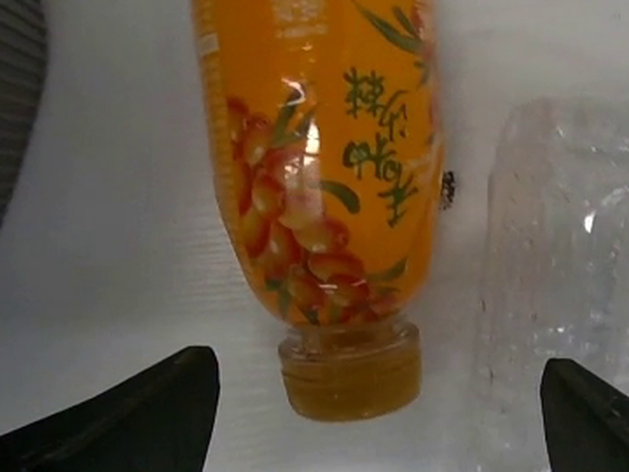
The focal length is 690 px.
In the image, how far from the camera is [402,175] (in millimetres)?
167

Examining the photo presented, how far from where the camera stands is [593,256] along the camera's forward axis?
210mm

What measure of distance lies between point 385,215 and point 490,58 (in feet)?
0.257

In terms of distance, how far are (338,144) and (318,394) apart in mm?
67

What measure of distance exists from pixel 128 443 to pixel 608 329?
161mm

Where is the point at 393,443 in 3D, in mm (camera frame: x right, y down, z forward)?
(26, 68, 220)

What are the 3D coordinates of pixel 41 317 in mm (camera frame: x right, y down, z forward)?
(-88, 27, 234)

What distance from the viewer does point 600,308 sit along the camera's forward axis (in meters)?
0.210

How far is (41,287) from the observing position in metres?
0.233

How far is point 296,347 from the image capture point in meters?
0.191

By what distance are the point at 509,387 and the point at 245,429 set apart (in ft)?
0.288

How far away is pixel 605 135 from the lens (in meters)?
0.209

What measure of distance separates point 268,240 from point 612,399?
0.297 feet

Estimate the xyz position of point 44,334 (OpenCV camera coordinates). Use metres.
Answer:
(-0.087, 0.033, 0.234)

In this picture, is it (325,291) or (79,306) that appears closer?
(325,291)

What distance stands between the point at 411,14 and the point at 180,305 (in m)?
0.117

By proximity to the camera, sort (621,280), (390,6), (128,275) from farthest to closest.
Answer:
(128,275) → (621,280) → (390,6)

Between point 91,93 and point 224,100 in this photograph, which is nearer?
point 224,100

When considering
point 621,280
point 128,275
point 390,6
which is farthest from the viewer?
point 128,275

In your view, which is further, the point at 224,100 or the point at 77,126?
the point at 77,126

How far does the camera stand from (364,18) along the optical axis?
0.527ft

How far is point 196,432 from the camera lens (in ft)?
0.459

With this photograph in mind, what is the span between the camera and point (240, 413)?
0.226m
